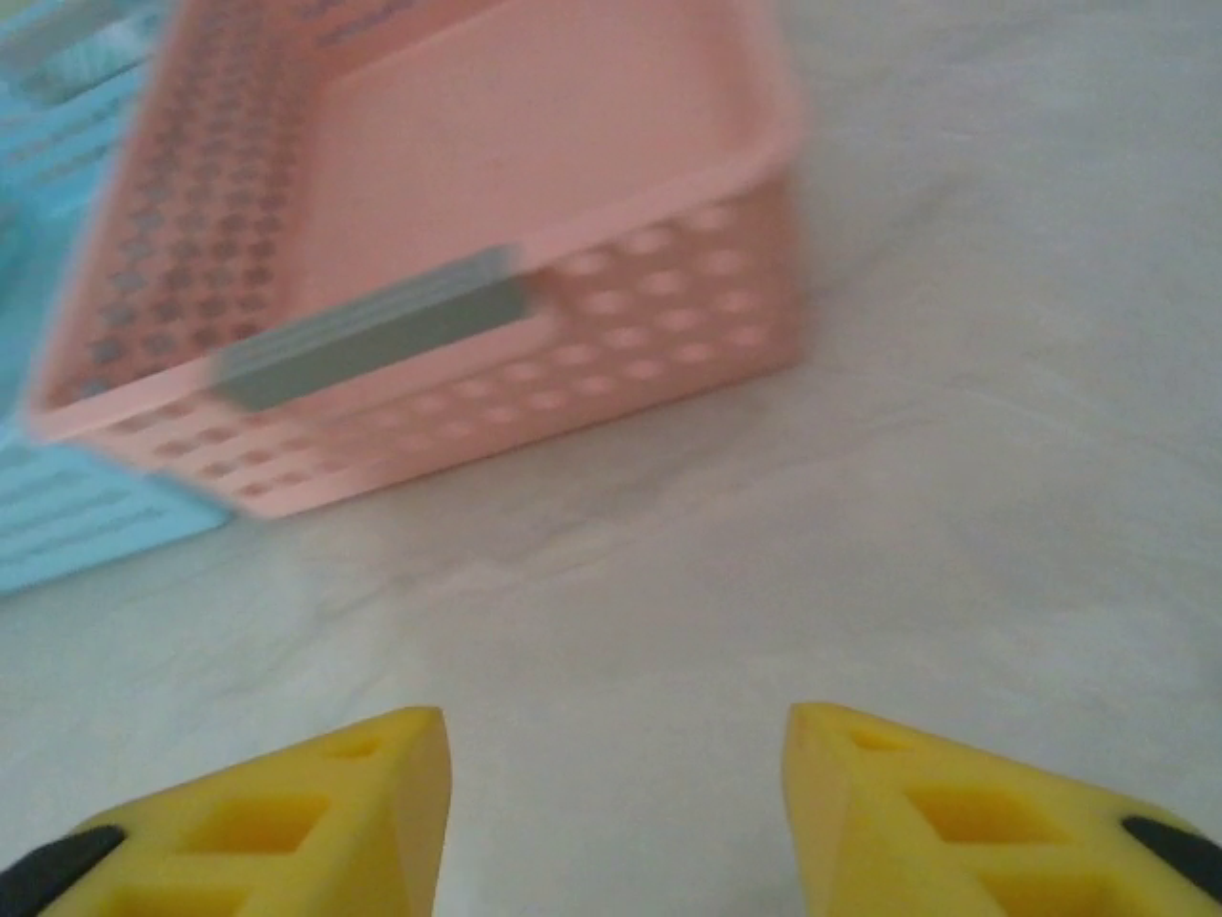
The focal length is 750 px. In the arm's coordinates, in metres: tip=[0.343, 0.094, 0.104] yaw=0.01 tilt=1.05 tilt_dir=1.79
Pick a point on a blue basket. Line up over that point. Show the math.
Blue basket: at (79, 511)
Spot straight below the gripper: (757, 822)
Gap right in the image ≈ -0.205 m
Gap up in the image ≈ 0.097 m
Image right, in the arm's axes = (cos(yaw), sin(yaw)) = (cos(0.01), sin(0.01)) = (1.000, 0.010)
Image up, in the arm's axes = (-sin(yaw), cos(yaw)) = (-0.010, 1.000)
Move = gap right × image right + gap up × image up = -0.205 × (1.000, 0.010) + 0.097 × (-0.010, 1.000) = (-0.206, 0.095) m
Goal = tip + move = (0.343, 0.094) + (-0.206, 0.095) = (0.137, 0.189) m
Distance to move = √((-0.206)² + 0.095²) = 0.227 m
Already lined up (within 0.02 m)? 0.227 ≥ 0.02, so no
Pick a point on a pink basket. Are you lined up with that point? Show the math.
Pink basket: at (409, 237)
Spot straight below the gripper: (757, 822)
Gap right in the image ≈ -0.117 m
Gap up in the image ≈ 0.223 m
Image right, in the arm's axes = (cos(yaw), sin(yaw)) = (cos(0.01), sin(0.01)) = (1.000, 0.010)
Image up, in the arm's axes = (-sin(yaw), cos(yaw)) = (-0.010, 1.000)
Move = gap right × image right + gap up × image up = -0.117 × (1.000, 0.010) + 0.223 × (-0.010, 1.000) = (-0.119, 0.222) m
Goal = tip + move = (0.343, 0.094) + (-0.119, 0.222) = (0.224, 0.316) m
Distance to move = √((-0.119)² + 0.222²) = 0.252 m
Lined up (within 0.02 m)? 0.252 ≥ 0.02, so no
